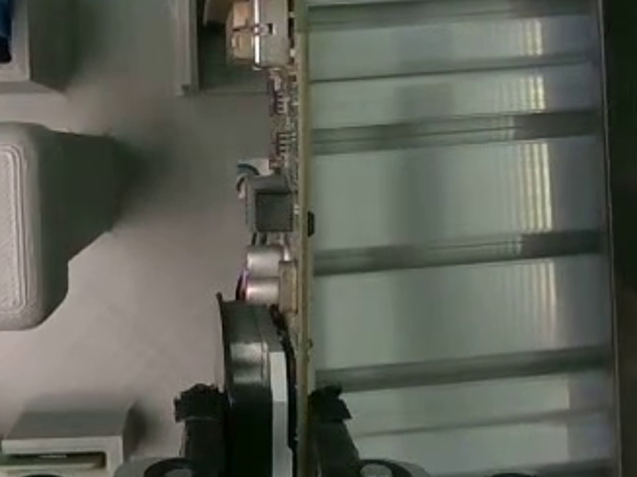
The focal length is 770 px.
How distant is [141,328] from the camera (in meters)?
0.245

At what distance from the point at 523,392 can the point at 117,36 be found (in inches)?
7.02

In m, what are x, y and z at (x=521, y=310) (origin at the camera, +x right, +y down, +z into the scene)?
(0.067, 0.024, 0.267)

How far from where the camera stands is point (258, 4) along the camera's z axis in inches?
5.63

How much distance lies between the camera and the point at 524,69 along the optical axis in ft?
0.840

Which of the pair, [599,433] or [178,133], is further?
[599,433]

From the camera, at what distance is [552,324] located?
0.268 metres

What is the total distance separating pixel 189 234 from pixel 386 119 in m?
0.074

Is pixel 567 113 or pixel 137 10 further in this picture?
pixel 567 113

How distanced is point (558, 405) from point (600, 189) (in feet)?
0.243

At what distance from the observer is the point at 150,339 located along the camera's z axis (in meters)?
0.246

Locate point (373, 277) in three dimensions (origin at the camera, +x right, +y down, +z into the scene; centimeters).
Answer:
(1.7, 1.3, 26.0)

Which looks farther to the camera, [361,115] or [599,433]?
[599,433]

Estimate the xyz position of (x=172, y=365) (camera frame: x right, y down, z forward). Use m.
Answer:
(-0.048, 0.041, 0.248)

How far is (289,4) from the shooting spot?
5.64 inches

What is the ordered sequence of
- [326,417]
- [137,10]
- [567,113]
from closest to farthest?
[326,417] → [137,10] → [567,113]

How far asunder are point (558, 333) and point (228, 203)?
11.9cm

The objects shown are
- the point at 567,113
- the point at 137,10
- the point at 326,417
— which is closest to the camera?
the point at 326,417

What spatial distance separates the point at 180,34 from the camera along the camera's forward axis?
0.646 feet

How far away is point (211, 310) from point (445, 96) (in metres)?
0.103

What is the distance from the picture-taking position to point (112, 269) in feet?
0.793

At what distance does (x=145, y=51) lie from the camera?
0.770ft

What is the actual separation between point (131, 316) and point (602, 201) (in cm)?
15.4
